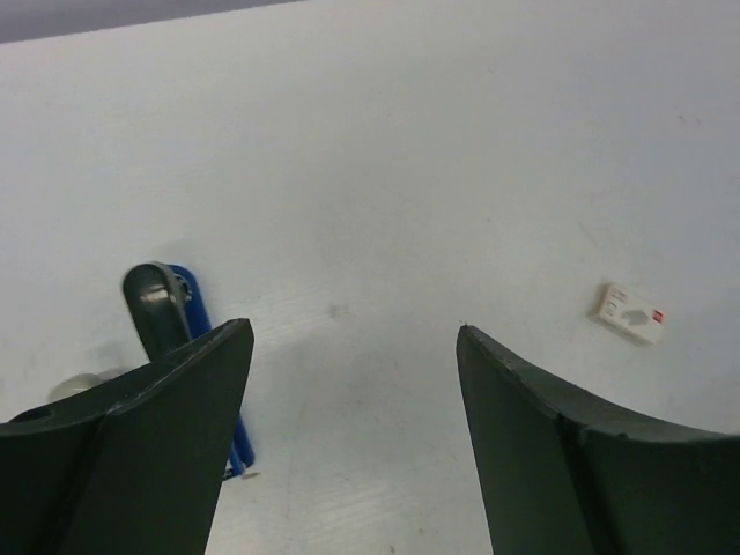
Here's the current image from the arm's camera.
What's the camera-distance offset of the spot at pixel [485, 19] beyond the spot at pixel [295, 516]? Around 3.0 inches.
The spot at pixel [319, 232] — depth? Around 13.5 inches.
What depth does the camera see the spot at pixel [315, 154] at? Around 13.8 inches.
